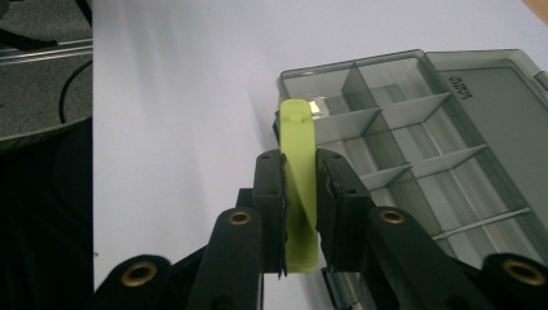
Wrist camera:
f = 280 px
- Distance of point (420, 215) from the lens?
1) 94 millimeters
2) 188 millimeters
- 2
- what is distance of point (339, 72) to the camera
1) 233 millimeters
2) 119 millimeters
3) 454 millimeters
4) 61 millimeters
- 1
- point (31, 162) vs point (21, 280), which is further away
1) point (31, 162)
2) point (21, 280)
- 1
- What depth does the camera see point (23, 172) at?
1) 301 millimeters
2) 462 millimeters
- 1
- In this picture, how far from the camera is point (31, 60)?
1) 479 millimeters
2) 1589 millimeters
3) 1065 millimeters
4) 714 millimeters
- 3
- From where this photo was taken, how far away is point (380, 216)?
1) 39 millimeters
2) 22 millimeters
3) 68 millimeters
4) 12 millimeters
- 3
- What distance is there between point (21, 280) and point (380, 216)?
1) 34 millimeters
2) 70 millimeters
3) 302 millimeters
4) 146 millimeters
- 3
